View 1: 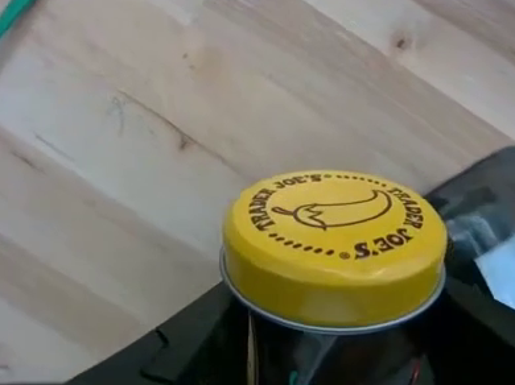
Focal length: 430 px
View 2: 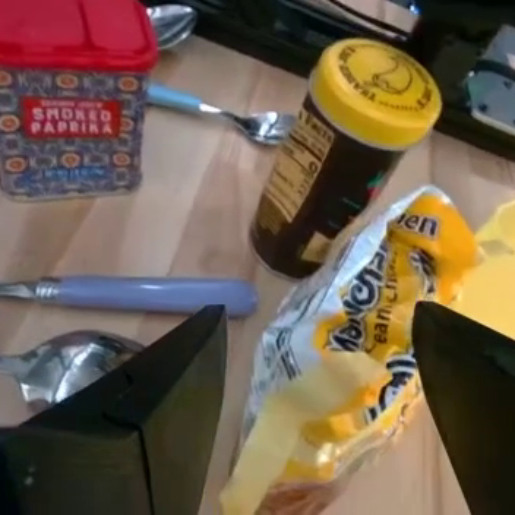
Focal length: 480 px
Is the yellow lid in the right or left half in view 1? Right
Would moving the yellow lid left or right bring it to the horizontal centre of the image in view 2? Left
